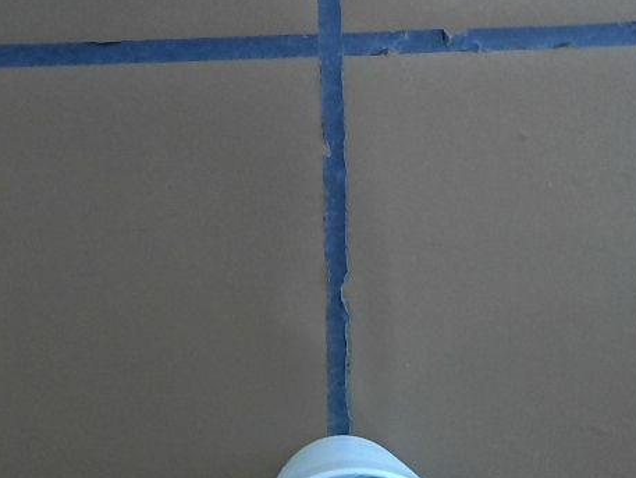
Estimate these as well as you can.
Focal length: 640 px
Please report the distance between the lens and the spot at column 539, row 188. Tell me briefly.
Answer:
The range from the camera to the spot at column 539, row 188 is 27.1 cm.
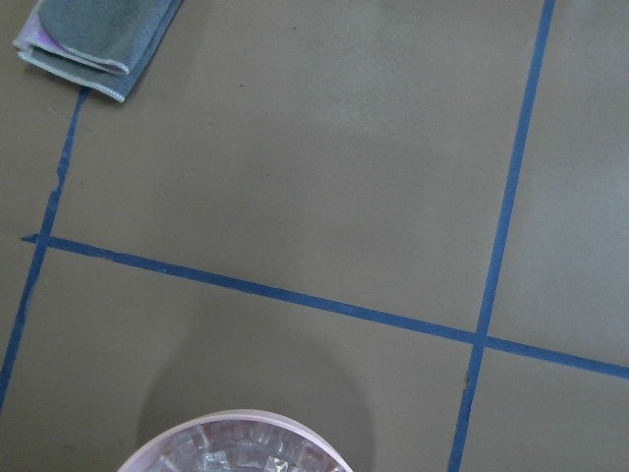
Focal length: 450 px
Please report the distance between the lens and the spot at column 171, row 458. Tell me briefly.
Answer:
The range from the camera to the spot at column 171, row 458 is 35.2 cm.
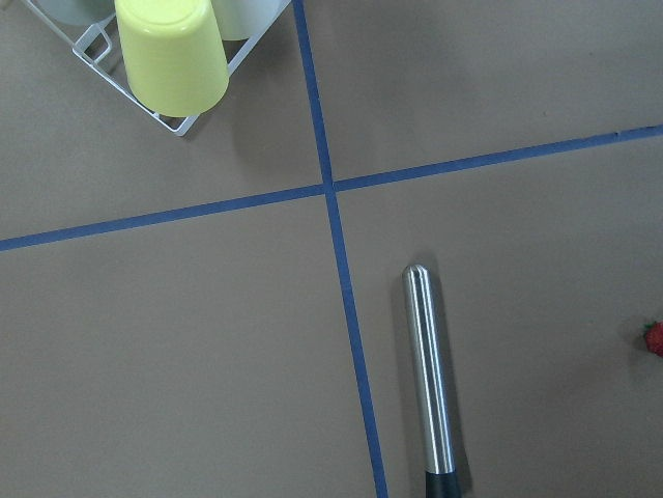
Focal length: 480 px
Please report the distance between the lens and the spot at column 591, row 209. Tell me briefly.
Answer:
The range from the camera to the spot at column 591, row 209 is 42.9 cm.
